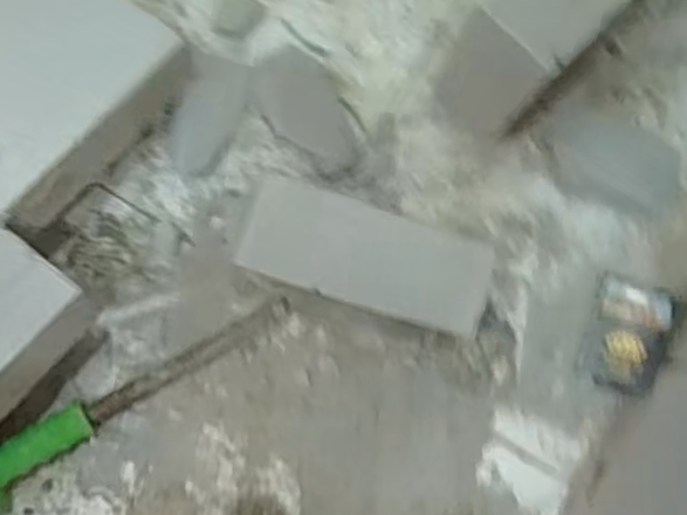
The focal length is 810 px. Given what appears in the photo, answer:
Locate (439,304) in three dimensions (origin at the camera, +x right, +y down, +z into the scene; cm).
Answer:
(8.1, 4.0, 67.7)

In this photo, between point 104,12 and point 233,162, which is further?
point 233,162

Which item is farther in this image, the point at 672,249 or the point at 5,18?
the point at 672,249

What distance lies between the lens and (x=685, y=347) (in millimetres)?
663

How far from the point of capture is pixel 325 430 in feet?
2.29

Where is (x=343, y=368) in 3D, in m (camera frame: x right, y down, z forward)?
(0.000, 0.097, 0.703)

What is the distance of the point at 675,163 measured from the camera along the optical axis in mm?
726

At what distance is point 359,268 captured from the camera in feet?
2.31

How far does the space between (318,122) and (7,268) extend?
11.41 inches

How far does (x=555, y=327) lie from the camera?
0.71 m

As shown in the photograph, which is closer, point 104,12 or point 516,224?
point 104,12

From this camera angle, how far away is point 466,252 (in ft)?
2.18

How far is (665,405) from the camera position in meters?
0.65

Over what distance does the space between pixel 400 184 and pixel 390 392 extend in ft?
0.61

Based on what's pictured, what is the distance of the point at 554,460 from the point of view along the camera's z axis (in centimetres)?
70.6

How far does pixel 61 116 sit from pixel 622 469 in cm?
53.2

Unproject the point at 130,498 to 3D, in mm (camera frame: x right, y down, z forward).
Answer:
(-180, 204, 689)

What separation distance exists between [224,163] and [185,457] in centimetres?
25.8

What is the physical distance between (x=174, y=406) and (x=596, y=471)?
1.212 ft

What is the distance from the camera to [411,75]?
0.74m

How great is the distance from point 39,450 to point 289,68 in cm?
38.3
